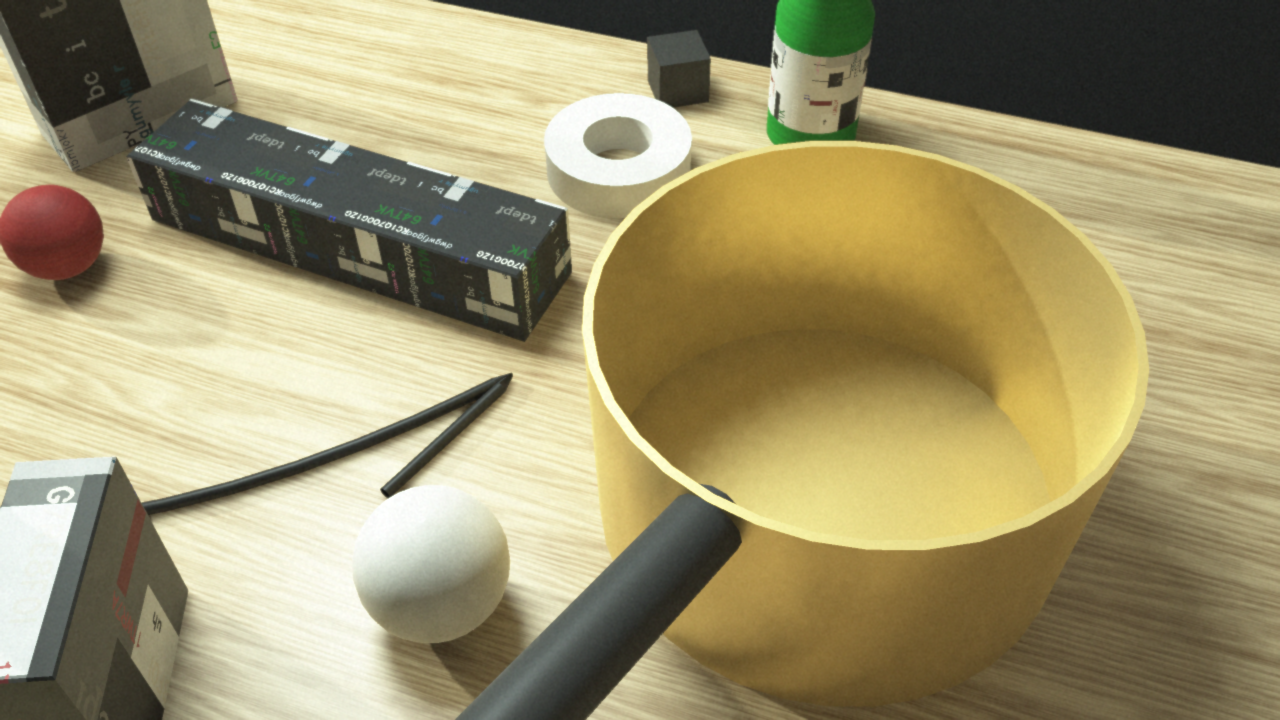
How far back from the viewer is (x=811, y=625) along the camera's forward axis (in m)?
0.350

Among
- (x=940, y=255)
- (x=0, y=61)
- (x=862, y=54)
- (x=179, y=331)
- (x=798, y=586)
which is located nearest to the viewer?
(x=798, y=586)

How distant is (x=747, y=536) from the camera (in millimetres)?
327

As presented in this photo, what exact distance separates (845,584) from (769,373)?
157 millimetres

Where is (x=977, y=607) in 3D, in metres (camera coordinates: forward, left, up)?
(0.349, -0.097, -0.071)

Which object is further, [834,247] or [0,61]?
[0,61]

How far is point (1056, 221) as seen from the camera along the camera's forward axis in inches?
15.75

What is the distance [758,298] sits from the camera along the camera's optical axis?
476 mm

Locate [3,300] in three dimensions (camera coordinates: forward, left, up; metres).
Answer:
(0.512, 0.268, 0.025)

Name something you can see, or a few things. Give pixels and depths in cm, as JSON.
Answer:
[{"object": "ball", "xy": [51, 232], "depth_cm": 49.2}]

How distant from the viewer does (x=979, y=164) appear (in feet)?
1.861

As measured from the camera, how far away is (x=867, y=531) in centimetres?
42.7

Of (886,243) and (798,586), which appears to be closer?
(798,586)

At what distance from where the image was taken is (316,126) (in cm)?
58.9

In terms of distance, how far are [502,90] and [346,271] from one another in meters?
0.149

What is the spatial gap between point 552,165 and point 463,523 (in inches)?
8.46

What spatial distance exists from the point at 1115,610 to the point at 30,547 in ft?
1.114

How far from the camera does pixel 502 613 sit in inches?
16.18
